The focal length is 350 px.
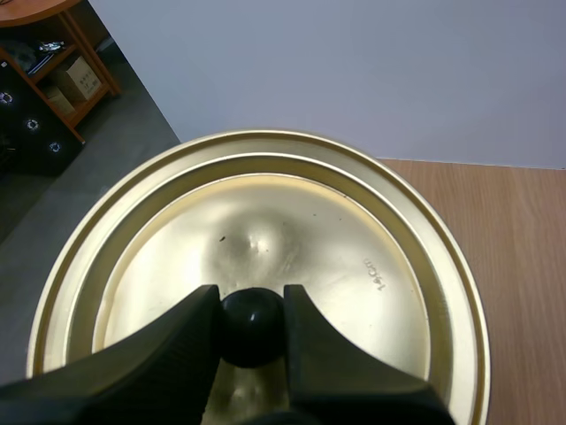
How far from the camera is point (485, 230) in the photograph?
0.415 m

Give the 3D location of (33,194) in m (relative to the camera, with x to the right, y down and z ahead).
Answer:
(-1.394, -0.095, 1.852)

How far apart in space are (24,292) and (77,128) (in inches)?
45.61

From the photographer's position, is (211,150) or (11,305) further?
(11,305)

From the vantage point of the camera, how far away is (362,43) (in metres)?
0.386

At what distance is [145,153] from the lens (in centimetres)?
186.8

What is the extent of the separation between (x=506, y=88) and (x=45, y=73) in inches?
87.99

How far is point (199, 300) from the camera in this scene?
0.106 m

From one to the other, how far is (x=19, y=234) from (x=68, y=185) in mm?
328

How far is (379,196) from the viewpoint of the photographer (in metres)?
0.152

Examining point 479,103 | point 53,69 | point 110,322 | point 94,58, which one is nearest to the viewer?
point 110,322

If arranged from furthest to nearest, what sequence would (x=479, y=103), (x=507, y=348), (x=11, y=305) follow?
(x=11, y=305) > (x=479, y=103) > (x=507, y=348)

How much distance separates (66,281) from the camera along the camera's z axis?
0.143 meters

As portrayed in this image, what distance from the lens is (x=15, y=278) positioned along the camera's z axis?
1507mm

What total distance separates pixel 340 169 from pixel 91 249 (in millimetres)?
115

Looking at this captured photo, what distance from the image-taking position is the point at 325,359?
0.224 ft

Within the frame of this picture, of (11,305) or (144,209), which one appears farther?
(11,305)

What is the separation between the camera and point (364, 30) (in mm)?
373

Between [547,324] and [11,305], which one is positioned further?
[11,305]

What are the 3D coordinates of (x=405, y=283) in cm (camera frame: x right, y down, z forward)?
(4.8, 3.0, 14.2)

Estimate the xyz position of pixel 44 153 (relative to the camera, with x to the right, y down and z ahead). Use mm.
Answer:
(-1319, -314, 1835)

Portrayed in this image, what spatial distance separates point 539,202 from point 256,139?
1.372 ft

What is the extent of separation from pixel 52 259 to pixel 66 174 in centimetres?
58.4
